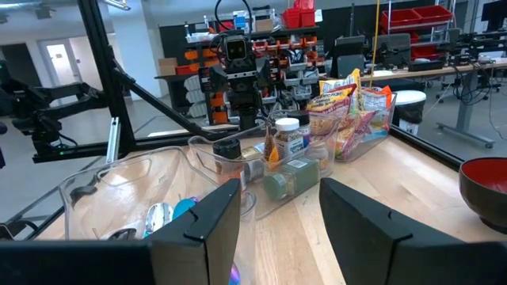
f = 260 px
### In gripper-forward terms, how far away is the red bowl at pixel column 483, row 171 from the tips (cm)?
approx. 21.8 centimeters

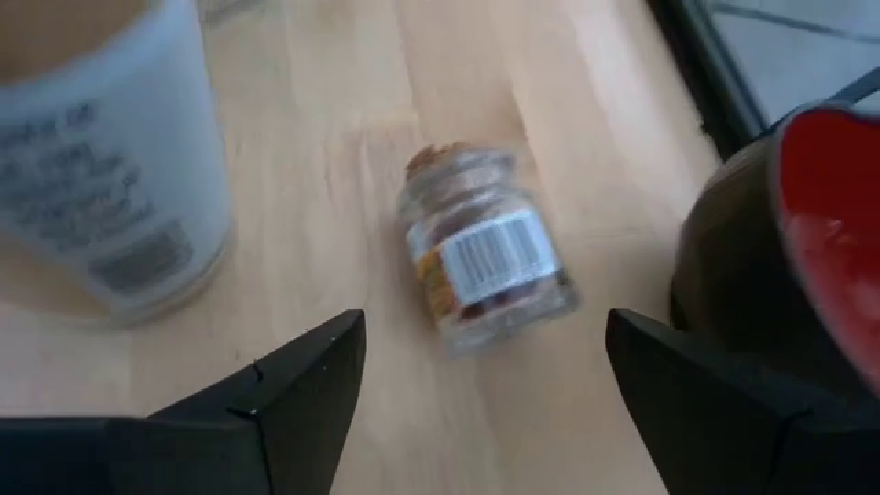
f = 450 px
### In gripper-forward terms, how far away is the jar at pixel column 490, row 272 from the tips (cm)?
approx. 1.2 centimeters

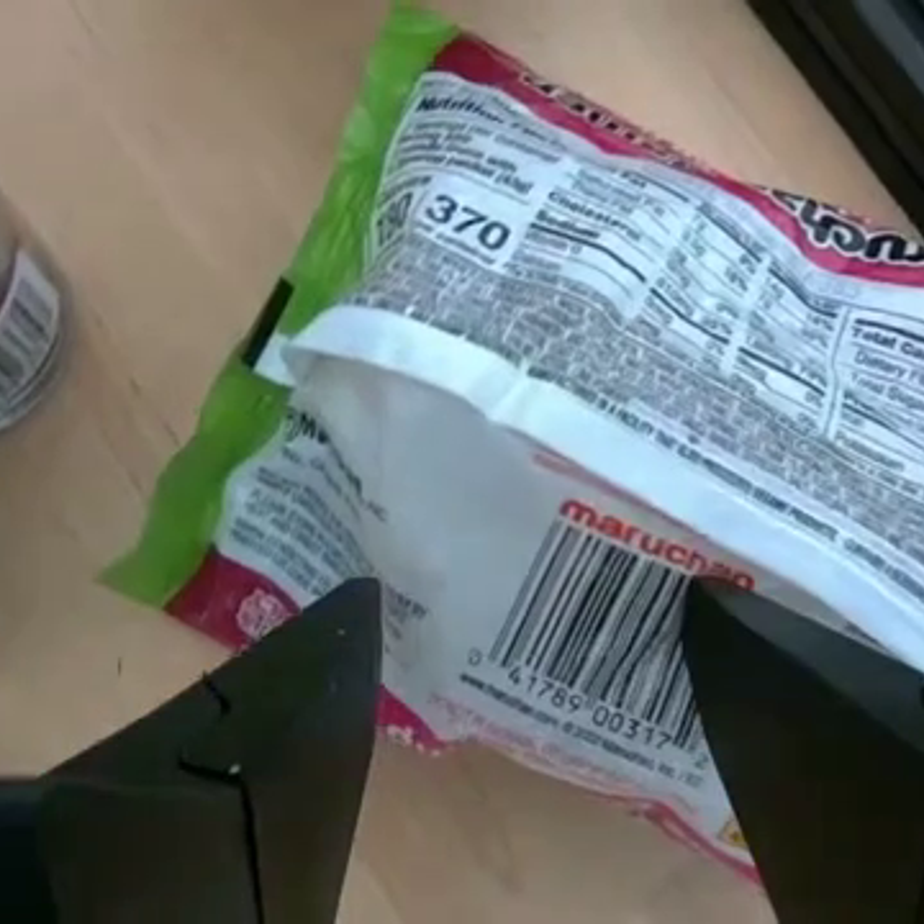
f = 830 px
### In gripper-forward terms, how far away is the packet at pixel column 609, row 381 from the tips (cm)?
approx. 0.7 centimeters

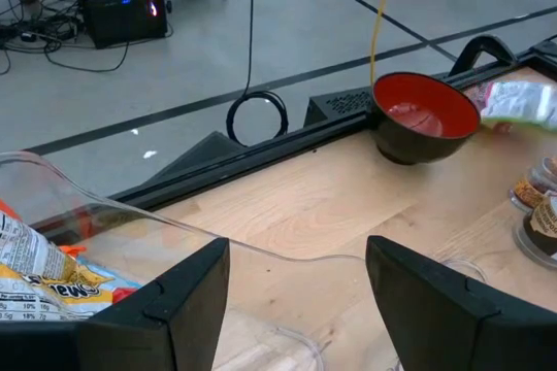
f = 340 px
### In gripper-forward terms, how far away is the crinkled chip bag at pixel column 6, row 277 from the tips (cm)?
approx. 3.1 centimeters

